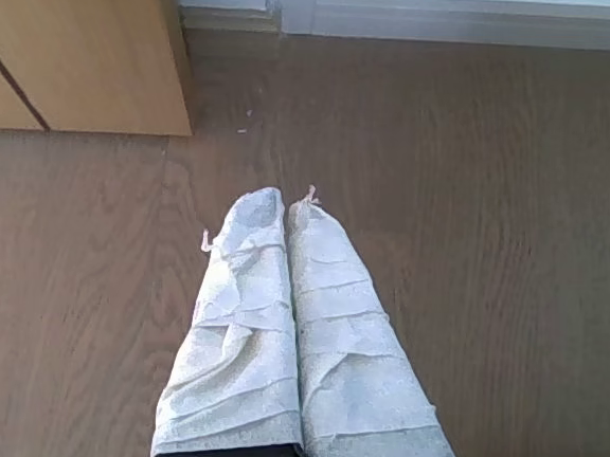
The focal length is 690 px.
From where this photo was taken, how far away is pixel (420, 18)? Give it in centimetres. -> 76.6 centimetres.
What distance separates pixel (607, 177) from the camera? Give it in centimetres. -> 77.5 centimetres.
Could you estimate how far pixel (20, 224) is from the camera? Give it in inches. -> 27.7 inches.
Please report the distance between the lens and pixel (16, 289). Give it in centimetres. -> 68.8 centimetres.
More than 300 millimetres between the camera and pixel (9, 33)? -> Yes.
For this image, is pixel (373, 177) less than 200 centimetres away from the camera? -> Yes.
